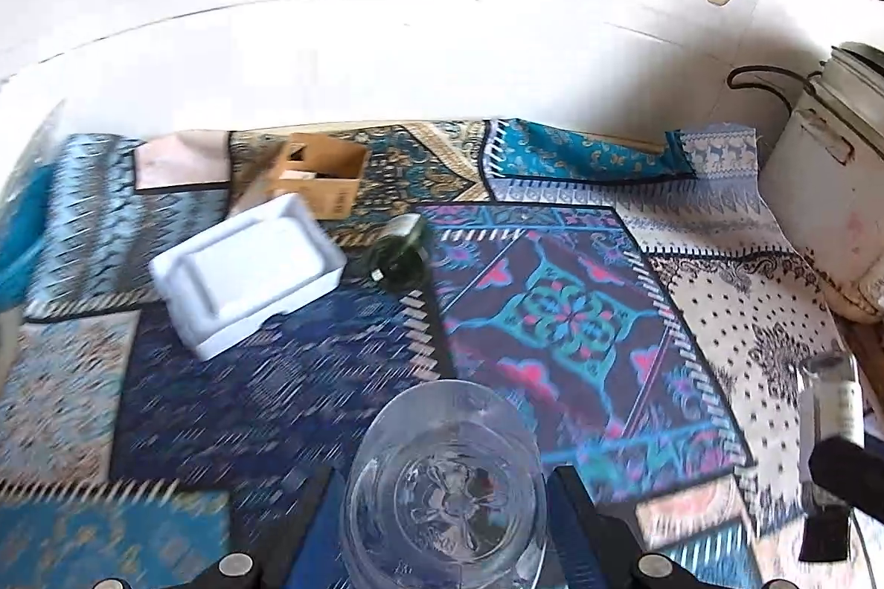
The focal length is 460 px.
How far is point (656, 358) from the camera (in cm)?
31.0
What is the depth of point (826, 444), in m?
0.11
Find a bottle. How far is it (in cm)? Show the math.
Location: (398, 260)
Endpoints: (369, 252), (426, 252)
Apparent size = 426 − 369 = 57 px
Physical size ≈ 3.6 cm
Depth = focal length × physical size / apparent size = 460 × 3.6 / 57 = 29.1 cm
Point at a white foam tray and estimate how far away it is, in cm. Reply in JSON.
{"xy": [266, 260], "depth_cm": 27.1}
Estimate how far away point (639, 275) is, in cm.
36.3
